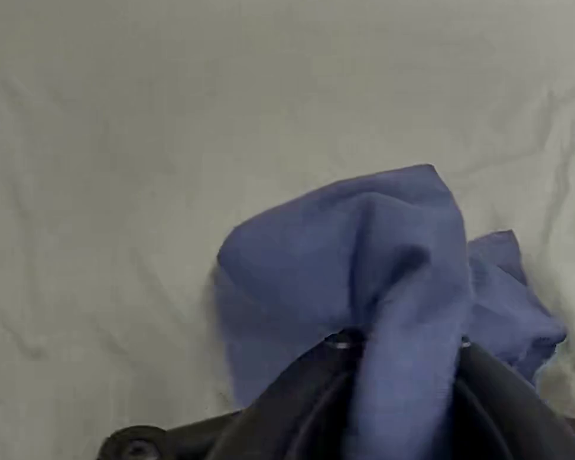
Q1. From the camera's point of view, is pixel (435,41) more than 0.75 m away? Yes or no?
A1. No

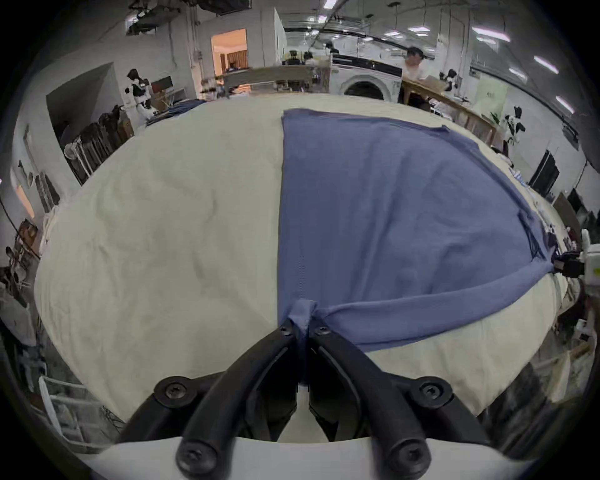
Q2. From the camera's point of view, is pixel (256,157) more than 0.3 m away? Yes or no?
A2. No

